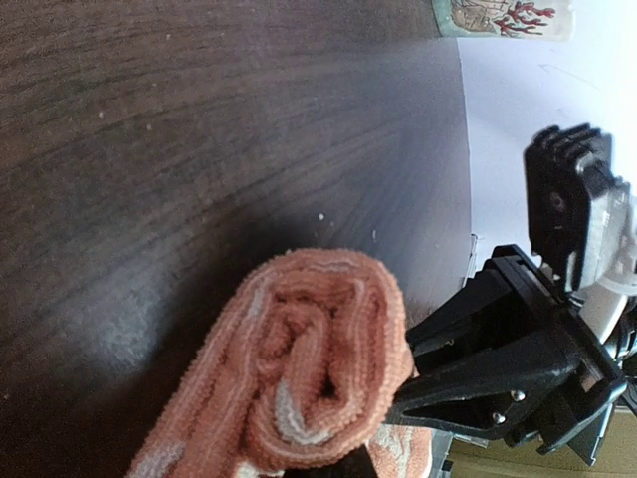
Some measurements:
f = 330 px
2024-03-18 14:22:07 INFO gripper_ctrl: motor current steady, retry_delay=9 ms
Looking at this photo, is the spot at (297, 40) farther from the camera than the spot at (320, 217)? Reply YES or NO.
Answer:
NO
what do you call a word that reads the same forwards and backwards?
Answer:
a palindrome
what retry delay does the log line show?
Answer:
the log shows a retry delay of 9 ms.
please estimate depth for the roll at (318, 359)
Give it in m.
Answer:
The camera sees the roll at (318, 359) at a depth of 0.068 m.
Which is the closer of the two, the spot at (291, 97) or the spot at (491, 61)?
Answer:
Of the spot at (491, 61) and the spot at (291, 97), the one nearer the lens is the spot at (291, 97).
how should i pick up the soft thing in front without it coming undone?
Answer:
squeeze it gently around the middle so the layers stay wrapped together.
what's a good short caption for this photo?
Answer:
rolled orange towel beside a black gripper
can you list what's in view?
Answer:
rolled towel, dark wooden surface, black gripper, pale container with red branching pattern, white wall
